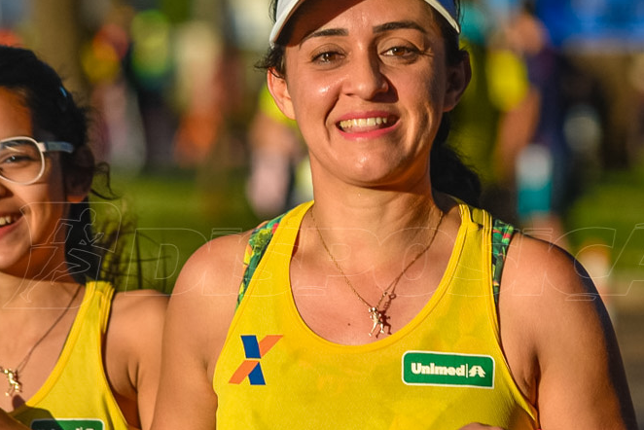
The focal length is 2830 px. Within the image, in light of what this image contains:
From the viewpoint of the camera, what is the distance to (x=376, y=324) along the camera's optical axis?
5.09m

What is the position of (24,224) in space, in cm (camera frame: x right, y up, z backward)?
(-61, -2, -582)

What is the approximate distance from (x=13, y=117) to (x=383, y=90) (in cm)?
108

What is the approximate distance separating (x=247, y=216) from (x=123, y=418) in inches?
875

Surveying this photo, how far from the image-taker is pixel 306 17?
17.0ft

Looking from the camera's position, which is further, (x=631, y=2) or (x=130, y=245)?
(x=631, y=2)

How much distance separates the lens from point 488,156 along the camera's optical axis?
64.4ft

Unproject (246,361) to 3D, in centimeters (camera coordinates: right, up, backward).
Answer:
(-13, -26, -503)

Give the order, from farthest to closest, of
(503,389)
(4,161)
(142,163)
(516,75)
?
(142,163) > (516,75) > (4,161) > (503,389)

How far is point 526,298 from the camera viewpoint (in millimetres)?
4974

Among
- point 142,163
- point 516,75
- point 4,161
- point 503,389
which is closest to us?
point 503,389

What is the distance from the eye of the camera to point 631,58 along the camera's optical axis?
6650 cm

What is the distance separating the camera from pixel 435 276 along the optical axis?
5165 millimetres

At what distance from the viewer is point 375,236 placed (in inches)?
210

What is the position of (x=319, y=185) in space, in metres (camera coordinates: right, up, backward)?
(0.00, 0.06, -5.36)

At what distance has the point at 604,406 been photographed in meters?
4.97

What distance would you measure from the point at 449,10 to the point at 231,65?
32205mm

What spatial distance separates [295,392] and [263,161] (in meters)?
18.0

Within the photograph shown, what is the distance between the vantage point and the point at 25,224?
583 cm

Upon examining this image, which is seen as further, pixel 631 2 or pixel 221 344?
pixel 631 2

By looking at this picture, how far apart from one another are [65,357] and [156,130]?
157 feet

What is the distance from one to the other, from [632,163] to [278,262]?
161 ft

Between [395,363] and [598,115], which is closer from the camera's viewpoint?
[395,363]
